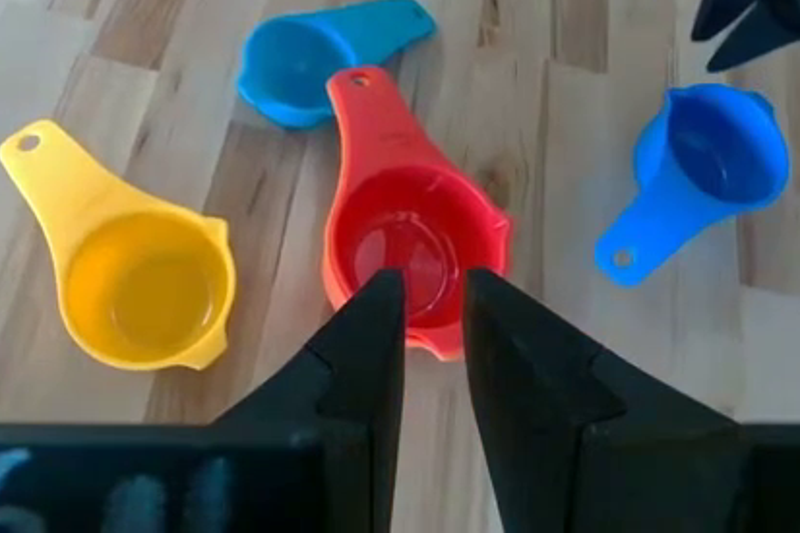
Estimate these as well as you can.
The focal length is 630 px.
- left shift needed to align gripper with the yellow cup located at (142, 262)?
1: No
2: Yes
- 2
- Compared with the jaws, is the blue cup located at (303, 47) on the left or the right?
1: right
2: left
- 2
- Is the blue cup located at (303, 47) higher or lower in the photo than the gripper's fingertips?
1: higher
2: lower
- 1
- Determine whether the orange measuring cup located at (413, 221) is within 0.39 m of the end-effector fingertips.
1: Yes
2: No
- 1
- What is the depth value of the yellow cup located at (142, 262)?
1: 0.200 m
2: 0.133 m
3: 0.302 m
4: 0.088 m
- 3
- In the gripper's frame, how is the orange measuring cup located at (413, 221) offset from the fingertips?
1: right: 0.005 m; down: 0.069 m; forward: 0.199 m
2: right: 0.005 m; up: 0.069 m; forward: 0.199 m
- 1
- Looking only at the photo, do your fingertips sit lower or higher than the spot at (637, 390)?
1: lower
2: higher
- 2
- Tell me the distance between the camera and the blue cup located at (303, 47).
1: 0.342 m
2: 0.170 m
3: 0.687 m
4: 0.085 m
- 1
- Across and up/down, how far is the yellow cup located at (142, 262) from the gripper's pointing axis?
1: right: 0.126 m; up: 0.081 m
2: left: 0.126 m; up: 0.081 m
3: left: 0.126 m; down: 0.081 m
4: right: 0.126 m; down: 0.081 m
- 3
